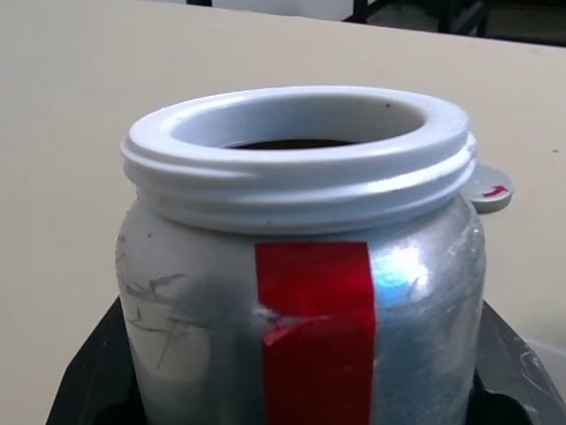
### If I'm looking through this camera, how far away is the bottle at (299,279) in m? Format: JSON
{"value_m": 0.064}

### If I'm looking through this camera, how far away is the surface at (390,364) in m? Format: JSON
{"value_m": 0.066}

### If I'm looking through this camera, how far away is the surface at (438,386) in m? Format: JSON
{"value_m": 0.072}

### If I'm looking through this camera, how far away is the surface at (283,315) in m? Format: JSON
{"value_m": 0.063}

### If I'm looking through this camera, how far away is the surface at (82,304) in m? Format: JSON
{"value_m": 0.282}

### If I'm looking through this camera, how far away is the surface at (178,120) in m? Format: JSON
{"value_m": 0.085}

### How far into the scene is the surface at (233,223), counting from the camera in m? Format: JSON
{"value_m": 0.064}

